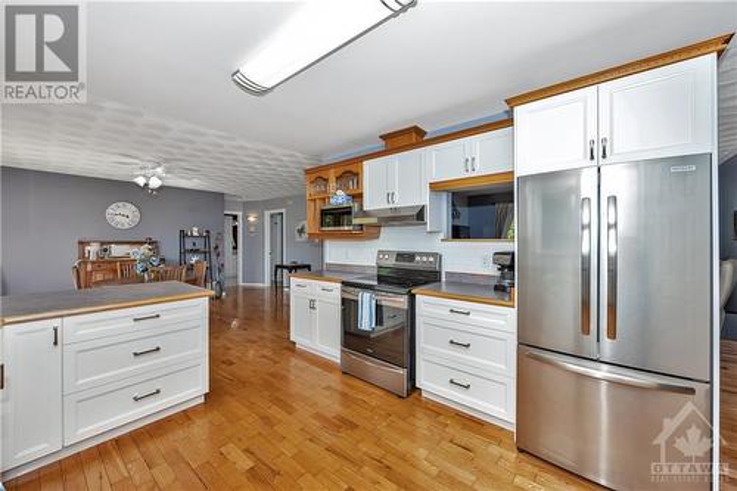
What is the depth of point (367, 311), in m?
2.646
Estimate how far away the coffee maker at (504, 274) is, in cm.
234.0
